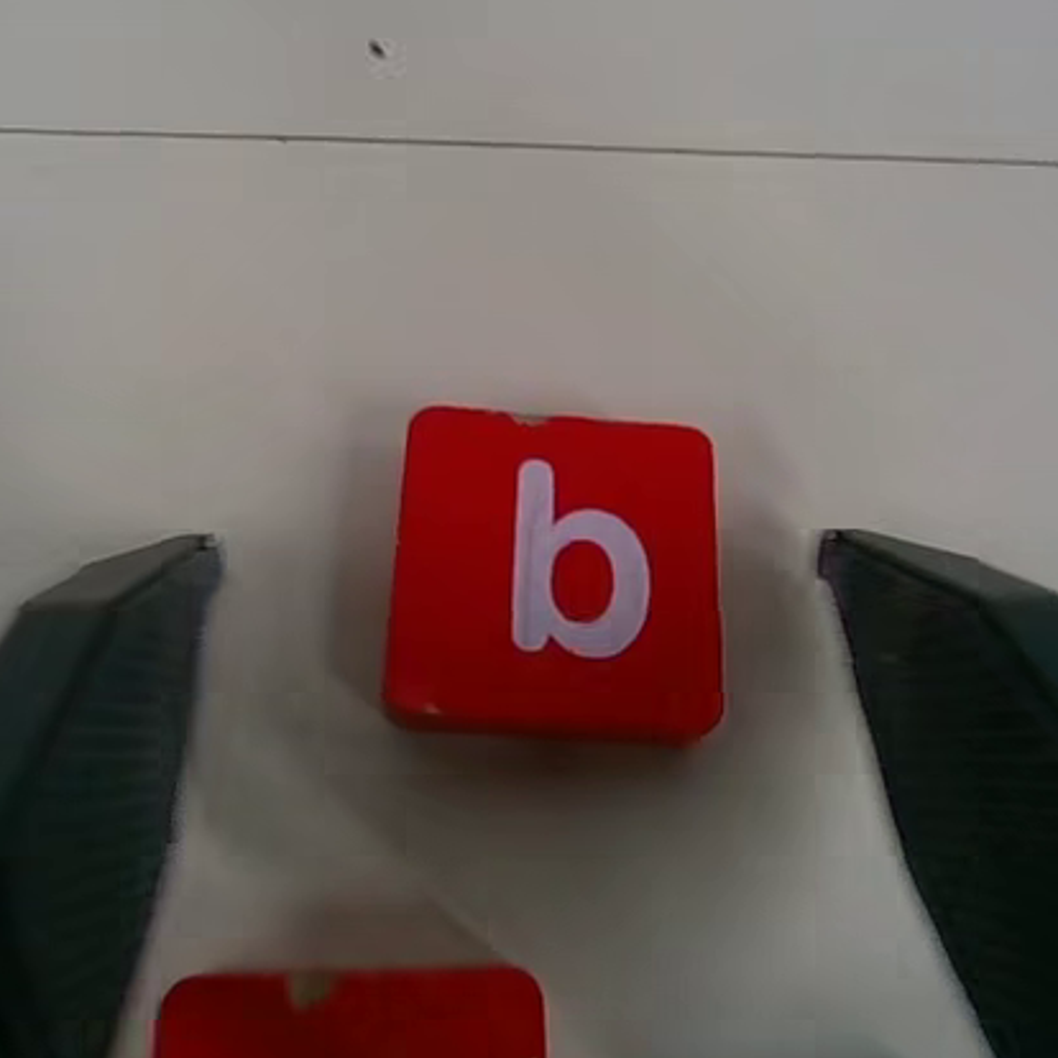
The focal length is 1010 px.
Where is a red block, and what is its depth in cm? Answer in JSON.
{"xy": [346, 1031], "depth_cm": 8.5}
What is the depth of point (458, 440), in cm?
10.6
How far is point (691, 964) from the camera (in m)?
0.097
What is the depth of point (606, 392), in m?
0.123
